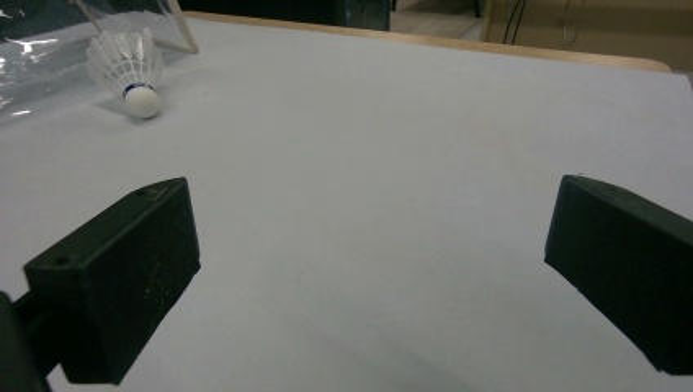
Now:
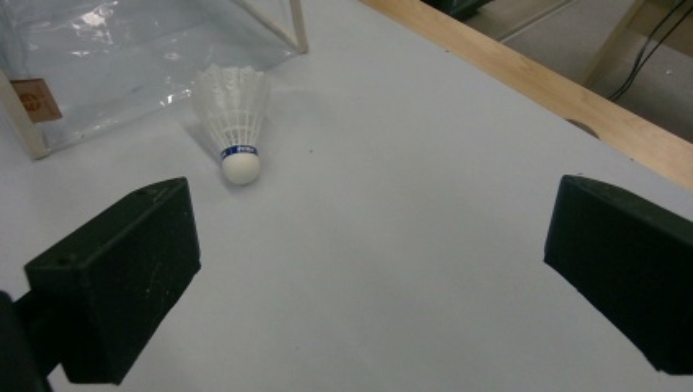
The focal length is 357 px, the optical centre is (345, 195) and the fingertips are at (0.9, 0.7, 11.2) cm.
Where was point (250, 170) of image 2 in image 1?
[149, 101]
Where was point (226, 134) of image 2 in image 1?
[124, 79]
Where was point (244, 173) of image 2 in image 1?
[143, 103]
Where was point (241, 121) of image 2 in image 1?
[135, 68]
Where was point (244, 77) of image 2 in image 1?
[133, 38]
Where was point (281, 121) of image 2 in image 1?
[179, 86]
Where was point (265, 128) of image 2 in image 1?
[164, 89]
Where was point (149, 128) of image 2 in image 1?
[59, 110]
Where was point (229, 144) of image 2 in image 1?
[128, 84]
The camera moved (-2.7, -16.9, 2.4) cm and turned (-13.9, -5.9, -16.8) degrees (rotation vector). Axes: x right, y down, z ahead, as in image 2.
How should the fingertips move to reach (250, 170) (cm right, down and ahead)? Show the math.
Match in image 1: (149, 101)
Lens distortion: small
With the camera's turn undone = (149, 101) rotated by (13.9, 5.9, 16.8) degrees = (225, -45)
Parallax in y = -45 − 170 = -215 px
Pixels from centre = -45 − 195 = -240 px
Depth = (focal length × move down − pixels from centre × move ahead) / parallax = (357 × (-16.9) − (-240) × 2.4) / (-215) = (-6033.3 − (-576)) / (-215) = -5457.3 / (-215) = 25.4 cm
Right of the camera = (x − centre x) × depth / focal length = (250 − 345) × 25.4 / 357 = -6.8 cm
Down from the camera = (y − centre y) × depth / focal length = (170 − 195) × 25.4 / 357 = -1.8 cm
Offset = (right, down, depth) − fingertips = (-6.8, -1.8, 25.4) − (0.9, 0.7, 11.2) = (-7.7, -2.5, 14.2) cm
Between the fingers? no
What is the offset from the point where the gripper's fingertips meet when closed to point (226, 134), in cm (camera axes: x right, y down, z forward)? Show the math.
Match in image 1: (124, 79)
Lens distortion: small
With the camera's turn undone = (124, 79) rotated by (13.9, 5.9, 16.8) degrees = (204, -78)
Parallax in y = -78 − 134 = -212 px
Pixels from centre = -78 − 195 = -273 px
Depth = (focal length × move down − pixels from centre × move ahead) / parallax = (357 × (-16.9) − (-273) × 2.4) / (-212) = (-6033.3 − (-655.2)) / (-212) = -5378.1 / (-212) = 25.4 cm
Right of the camera = (x − centre x) × depth / focal length = (226 − 345) × 25.4 / 357 = -8.5 cm
Down from the camera = (y − centre y) × depth / focal length = (134 − 195) × 25.4 / 357 = -4.3 cm
Offset = (right, down, depth) − fingertips = (-8.5, -4.3, 25.4) − (0.9, 0.7, 11.2) = (-9.4, -5.0, 14.2) cm
Between the fingers? no
